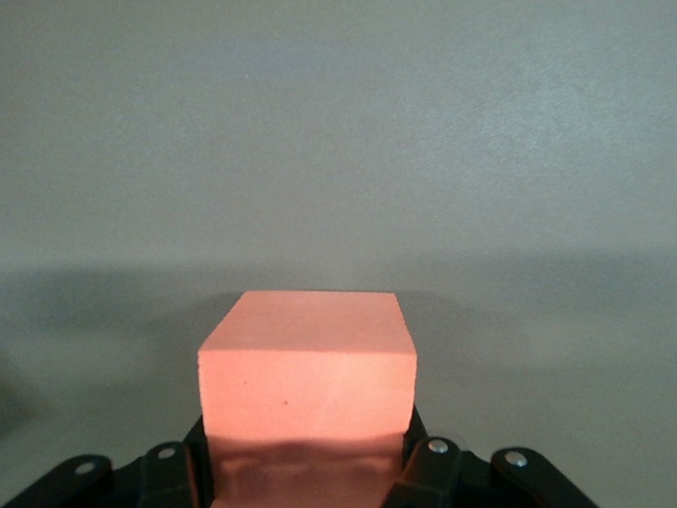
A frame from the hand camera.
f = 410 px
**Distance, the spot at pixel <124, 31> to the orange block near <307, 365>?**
17.3 centimeters

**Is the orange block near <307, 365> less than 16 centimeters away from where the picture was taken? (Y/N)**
Y

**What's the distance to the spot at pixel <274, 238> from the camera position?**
19.7 centimeters

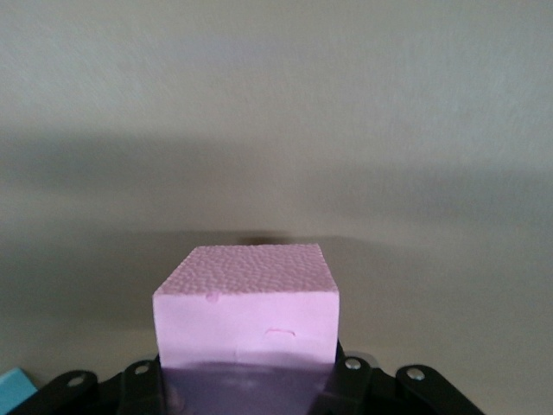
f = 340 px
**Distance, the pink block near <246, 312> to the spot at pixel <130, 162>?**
12.7 centimeters

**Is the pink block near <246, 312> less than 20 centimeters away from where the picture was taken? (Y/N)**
Y

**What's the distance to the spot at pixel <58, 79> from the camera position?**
18.3 centimeters

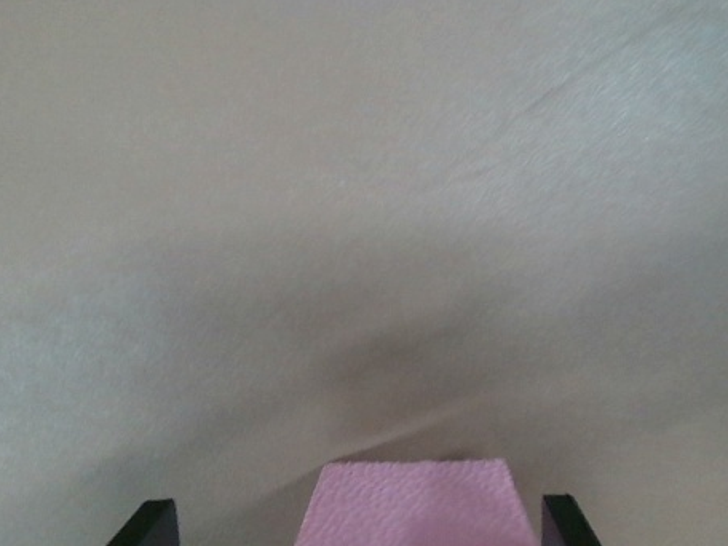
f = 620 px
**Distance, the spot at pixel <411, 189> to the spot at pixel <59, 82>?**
11.8 centimeters

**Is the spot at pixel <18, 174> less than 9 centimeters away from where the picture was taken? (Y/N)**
N

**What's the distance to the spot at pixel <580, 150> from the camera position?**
19.1 centimeters

